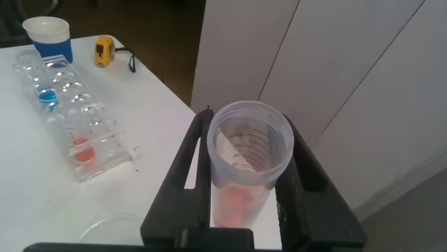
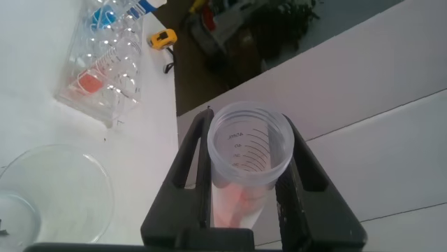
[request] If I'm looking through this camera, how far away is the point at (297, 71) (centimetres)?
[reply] 110.2
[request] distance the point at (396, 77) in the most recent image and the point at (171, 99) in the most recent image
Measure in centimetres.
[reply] 97.4
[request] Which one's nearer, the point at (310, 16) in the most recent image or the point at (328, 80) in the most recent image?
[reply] point at (328, 80) in the most recent image
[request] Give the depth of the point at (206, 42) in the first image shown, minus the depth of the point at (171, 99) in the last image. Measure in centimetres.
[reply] 63.5
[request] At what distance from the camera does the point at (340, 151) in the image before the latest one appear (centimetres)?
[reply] 95.0
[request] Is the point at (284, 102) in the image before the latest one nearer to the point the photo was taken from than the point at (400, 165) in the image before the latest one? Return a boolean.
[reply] false
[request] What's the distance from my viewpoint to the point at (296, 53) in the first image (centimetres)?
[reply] 104.3
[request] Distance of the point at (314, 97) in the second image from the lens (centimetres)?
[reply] 107.4
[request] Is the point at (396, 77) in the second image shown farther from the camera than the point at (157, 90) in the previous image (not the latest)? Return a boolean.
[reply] true
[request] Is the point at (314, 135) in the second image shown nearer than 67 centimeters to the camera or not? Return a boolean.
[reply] false
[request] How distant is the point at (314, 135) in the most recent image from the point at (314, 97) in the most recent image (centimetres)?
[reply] 17.9
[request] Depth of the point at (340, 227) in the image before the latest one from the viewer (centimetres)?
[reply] 6.4
